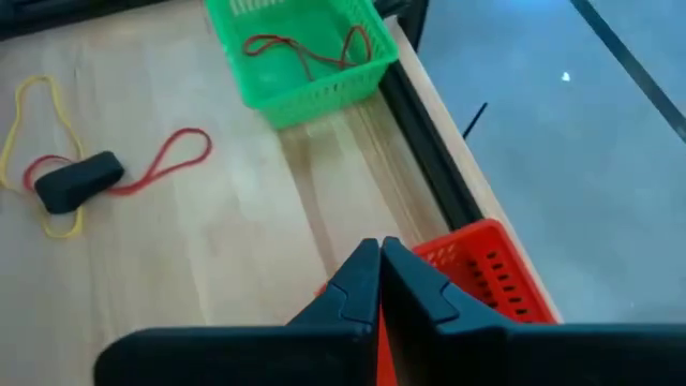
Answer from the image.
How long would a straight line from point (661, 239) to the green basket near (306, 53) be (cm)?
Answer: 138.2
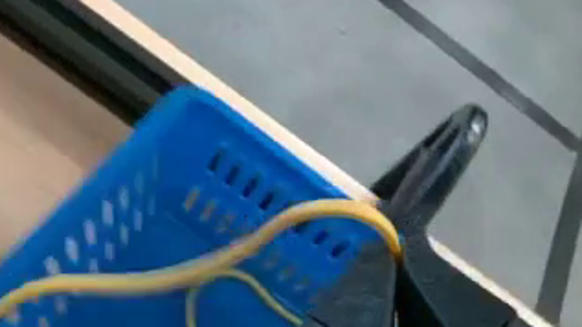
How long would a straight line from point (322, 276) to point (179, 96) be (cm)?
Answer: 7.9
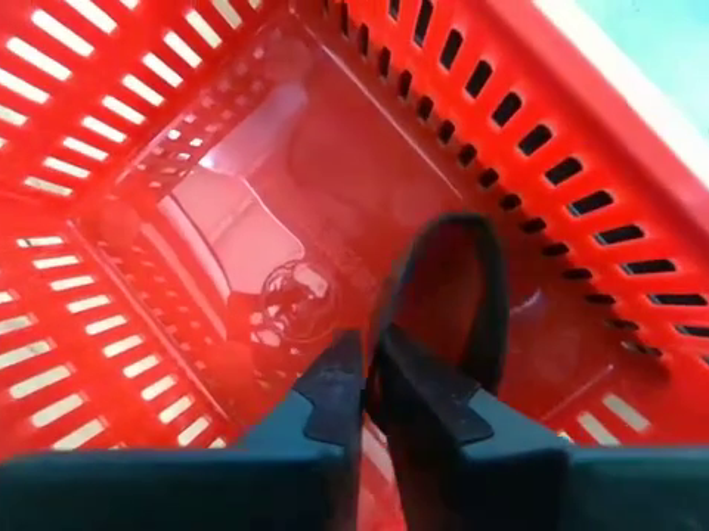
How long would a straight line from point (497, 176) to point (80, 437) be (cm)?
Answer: 10.4
